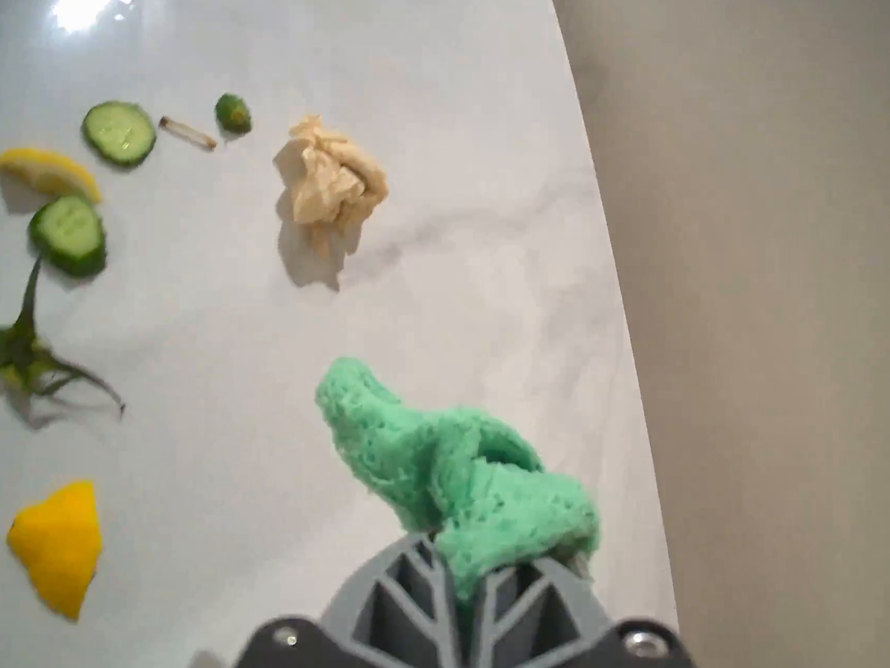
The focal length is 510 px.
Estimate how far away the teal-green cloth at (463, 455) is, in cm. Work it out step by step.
Physical span ≈ 3.2 cm
Endpoints: (396, 512), (503, 423)
Span in the image = √((503 − 396)² + (512 − 423)²) = 139 px
Depth = focal length × physical span ÷ span in the image = 510 × 3.2 ÷ 139 = 11.7 cm
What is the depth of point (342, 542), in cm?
24.0
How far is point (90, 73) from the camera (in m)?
0.17
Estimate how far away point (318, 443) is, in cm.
24.1
